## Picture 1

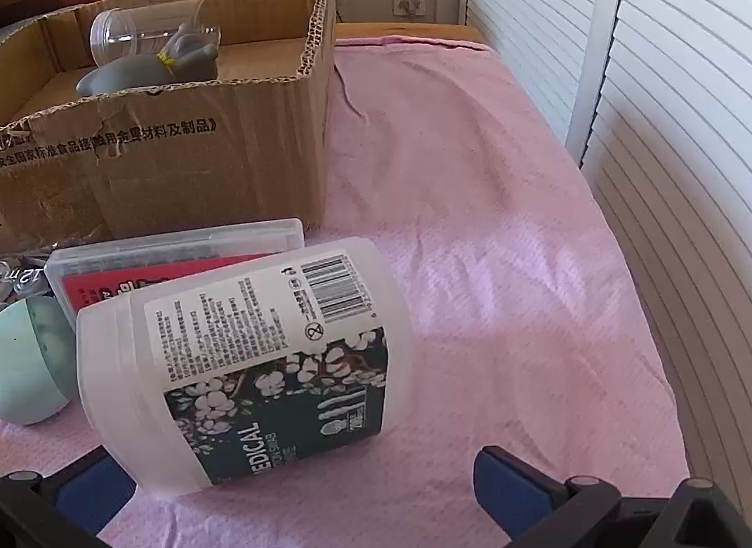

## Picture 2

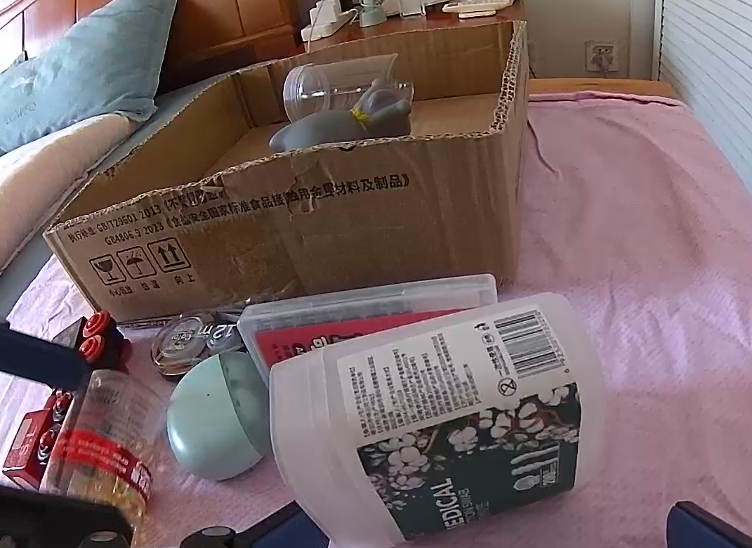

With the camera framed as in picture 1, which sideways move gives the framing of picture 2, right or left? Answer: Left
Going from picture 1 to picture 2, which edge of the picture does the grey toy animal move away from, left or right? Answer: Left
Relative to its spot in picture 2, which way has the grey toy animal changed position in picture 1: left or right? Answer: Left
